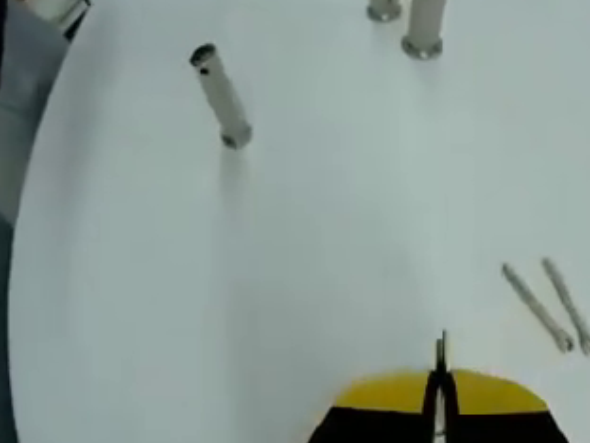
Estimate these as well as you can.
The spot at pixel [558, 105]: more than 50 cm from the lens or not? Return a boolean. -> False
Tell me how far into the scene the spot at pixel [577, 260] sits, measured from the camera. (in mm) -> The spot at pixel [577, 260] sits about 161 mm away.
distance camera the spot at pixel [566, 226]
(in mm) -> I'd estimate 169 mm.
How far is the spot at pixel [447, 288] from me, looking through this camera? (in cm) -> Maybe 17.0 cm.
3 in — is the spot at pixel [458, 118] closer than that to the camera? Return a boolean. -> False
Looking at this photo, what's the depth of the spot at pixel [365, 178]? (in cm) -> It's roughly 20.0 cm from the lens.
